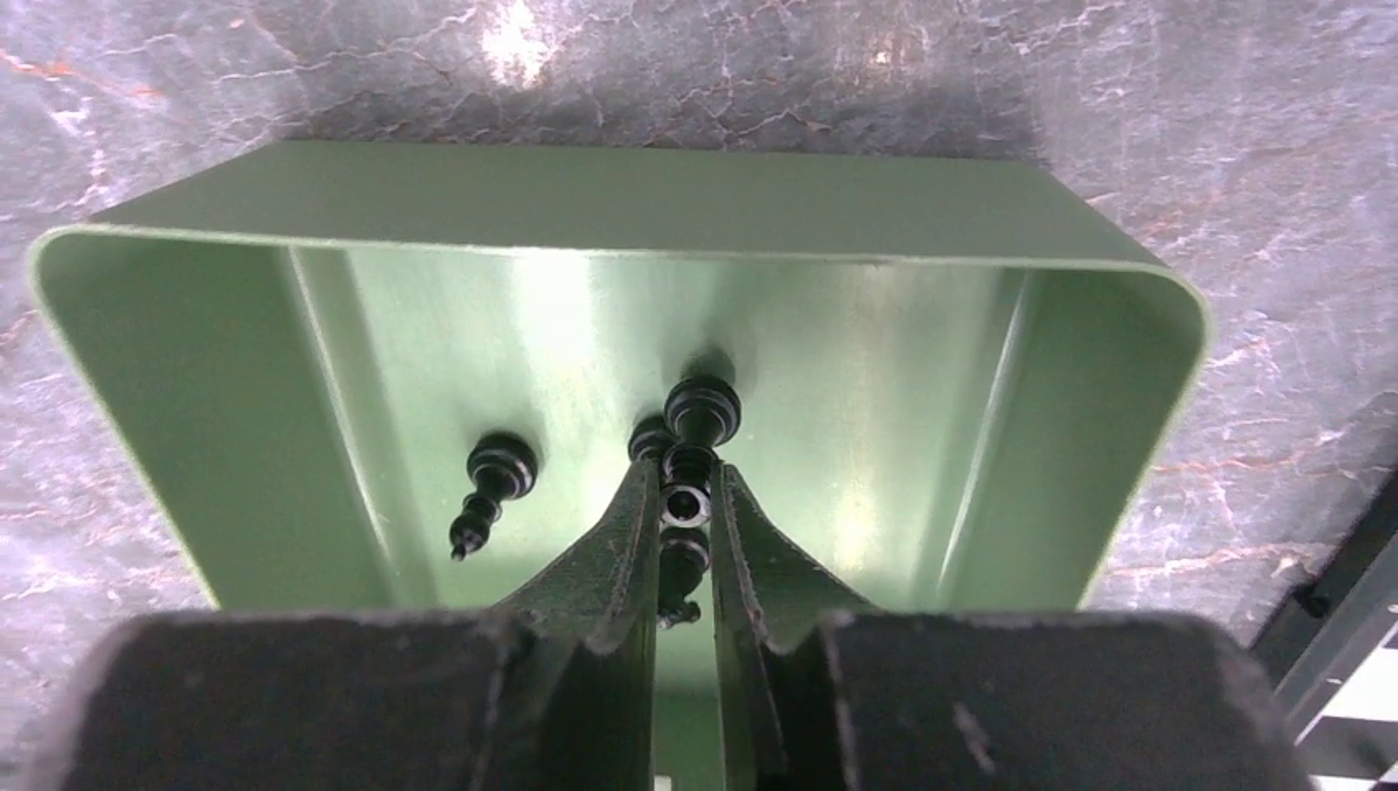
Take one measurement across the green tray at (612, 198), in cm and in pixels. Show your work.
True span ≈ 18.0 cm
Opposite edges: (86, 374), (1190, 377)
Span in pixels = √((1190 − 86)² + (377 − 374)²) = 1104 px
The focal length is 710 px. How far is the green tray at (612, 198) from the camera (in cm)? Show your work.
Depth = focal length × true span ÷ span in pixels = 710 × 18.0 ÷ 1104 = 11.6 cm
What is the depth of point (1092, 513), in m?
0.130
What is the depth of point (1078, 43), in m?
0.133
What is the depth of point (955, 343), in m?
0.169
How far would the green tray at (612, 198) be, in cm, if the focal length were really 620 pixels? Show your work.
Depth = focal length × true span ÷ span in pixels = 620 × 18.0 ÷ 1104 = 10.1 cm
